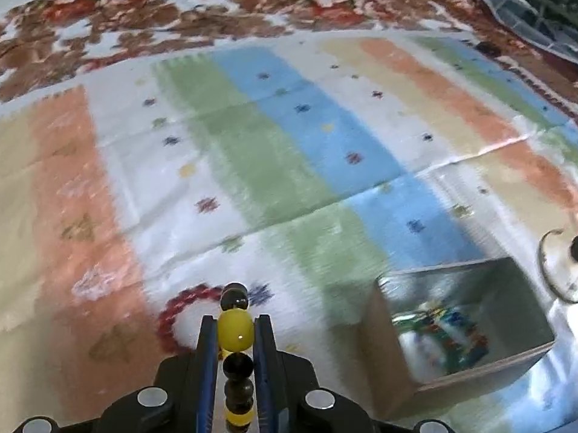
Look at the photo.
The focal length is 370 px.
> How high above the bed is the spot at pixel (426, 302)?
It's 23 mm up.
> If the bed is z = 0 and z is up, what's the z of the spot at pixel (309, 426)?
Its height is 205 mm.
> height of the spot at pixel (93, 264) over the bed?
It's 0 mm up.
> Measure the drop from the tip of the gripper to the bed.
The drop is 159 mm.
